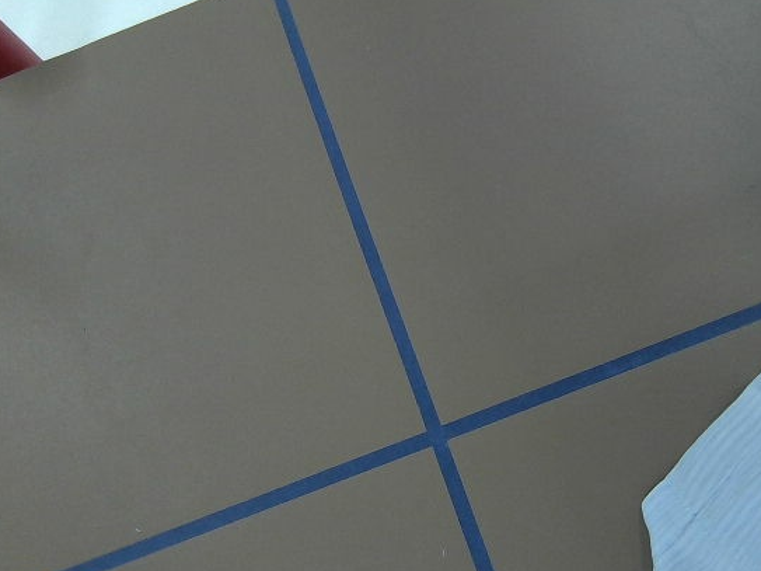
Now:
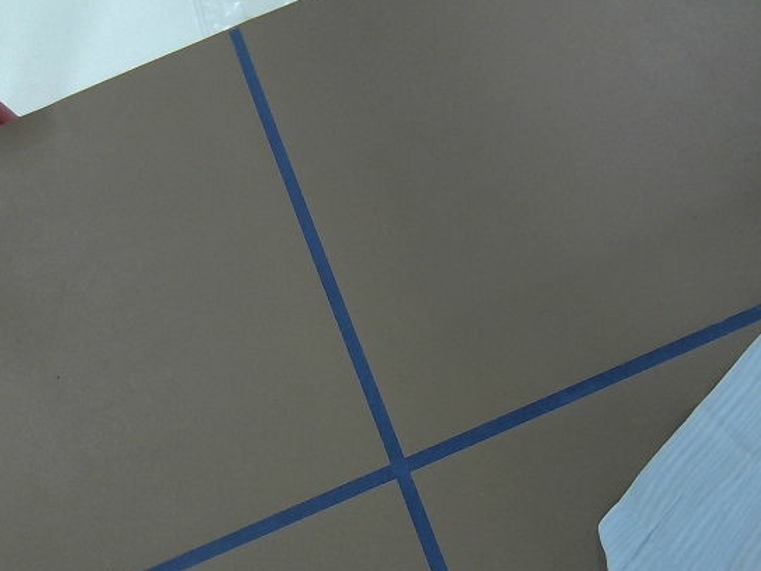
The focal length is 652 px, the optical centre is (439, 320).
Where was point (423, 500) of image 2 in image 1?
[460, 469]
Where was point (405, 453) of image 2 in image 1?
[442, 421]
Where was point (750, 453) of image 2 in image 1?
out of view
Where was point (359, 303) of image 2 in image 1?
[397, 264]
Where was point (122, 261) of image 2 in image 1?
[151, 212]
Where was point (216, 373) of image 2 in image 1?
[247, 331]
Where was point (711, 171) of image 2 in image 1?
out of view
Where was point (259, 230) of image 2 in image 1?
[295, 185]
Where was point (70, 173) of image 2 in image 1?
[98, 119]
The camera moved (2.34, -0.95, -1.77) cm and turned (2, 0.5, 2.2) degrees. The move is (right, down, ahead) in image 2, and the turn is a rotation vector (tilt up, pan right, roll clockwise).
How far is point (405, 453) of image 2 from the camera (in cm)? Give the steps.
In image 1: (442, 421)
Lens distortion: small
Corrected for the turn = (442, 421) rotated by (-2, -0.5, -2.2) degrees = (441, 444)
Shift in x = 441 - 405 = 36 px
Pixels from centre = 441 - 439 = 2 px
Depth = (focal length · move right - pixels from centre · move ahead) / shift = (652 · 2.34 - 2 · (-1.77)) / 36 = (1525.68 - (-3.54)) / 36 = 1529.22 / 36 = 42.5 cm
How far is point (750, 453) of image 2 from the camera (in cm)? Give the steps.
In image 1: out of view, so can't triangulate
Estimated depth ≈ 40.9 cm
